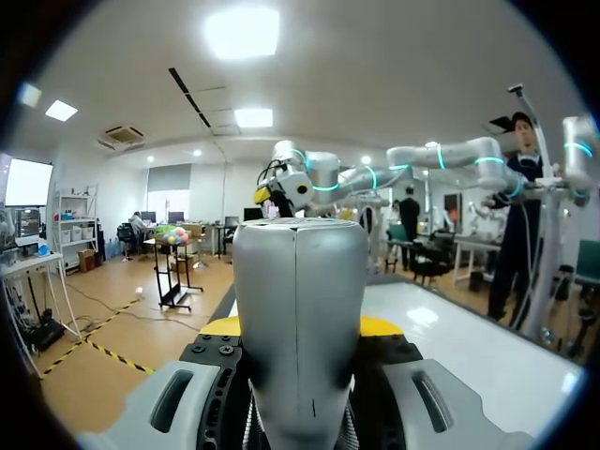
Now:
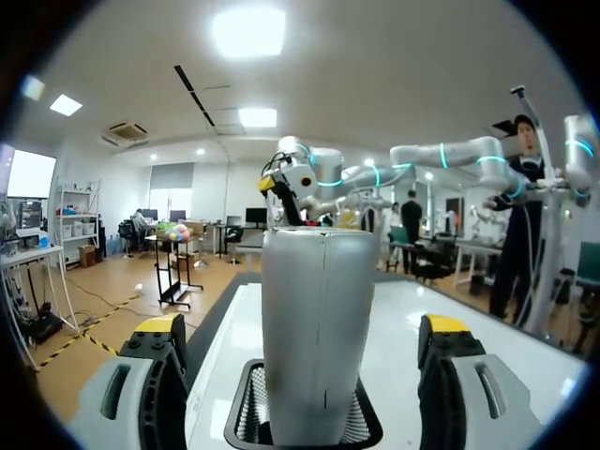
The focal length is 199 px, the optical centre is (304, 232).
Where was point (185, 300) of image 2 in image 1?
[185, 302]
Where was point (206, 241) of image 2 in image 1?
[205, 242]
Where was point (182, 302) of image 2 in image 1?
[182, 304]
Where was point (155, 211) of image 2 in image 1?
[153, 213]
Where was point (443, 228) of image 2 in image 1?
[442, 224]
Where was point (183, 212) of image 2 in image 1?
[181, 213]
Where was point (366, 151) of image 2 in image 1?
[363, 148]
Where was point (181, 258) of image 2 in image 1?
[180, 260]
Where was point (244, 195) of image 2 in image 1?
[241, 195]
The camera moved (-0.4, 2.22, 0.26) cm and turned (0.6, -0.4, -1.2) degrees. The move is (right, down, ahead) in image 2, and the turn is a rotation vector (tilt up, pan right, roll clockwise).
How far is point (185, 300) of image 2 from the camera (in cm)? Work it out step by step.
Same point in image 1: (185, 302)
Lens distortion: too large to triangulate
Estimated depth ≈ 190.5 cm
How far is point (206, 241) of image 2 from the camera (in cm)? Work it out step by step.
Same point in image 1: (205, 242)
Lens distortion: too large to triangulate
Estimated depth ≈ 452.1 cm
